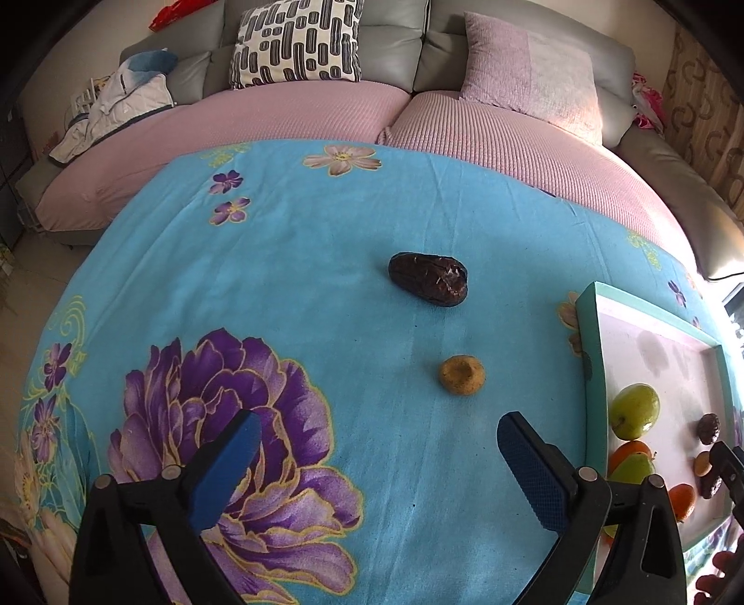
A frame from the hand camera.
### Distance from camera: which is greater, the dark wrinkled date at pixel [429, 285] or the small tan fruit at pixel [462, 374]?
The dark wrinkled date is the more distant one.

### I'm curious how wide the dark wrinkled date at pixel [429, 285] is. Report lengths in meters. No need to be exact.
0.03 m, roughly.

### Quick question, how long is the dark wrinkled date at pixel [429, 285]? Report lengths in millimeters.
Around 53 mm, longest side.

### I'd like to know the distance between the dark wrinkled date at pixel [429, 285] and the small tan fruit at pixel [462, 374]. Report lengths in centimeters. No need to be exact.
Around 6 cm, point to point.

